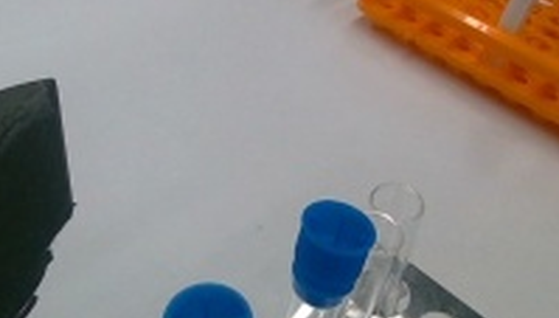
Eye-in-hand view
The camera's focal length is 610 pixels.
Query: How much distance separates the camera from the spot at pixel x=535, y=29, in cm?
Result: 39.4 cm.
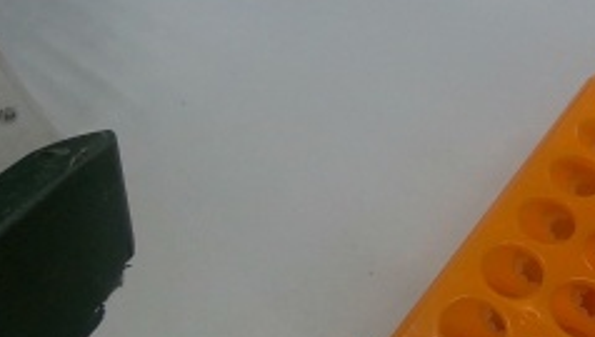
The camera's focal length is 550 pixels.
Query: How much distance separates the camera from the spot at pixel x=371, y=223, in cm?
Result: 23.9 cm.
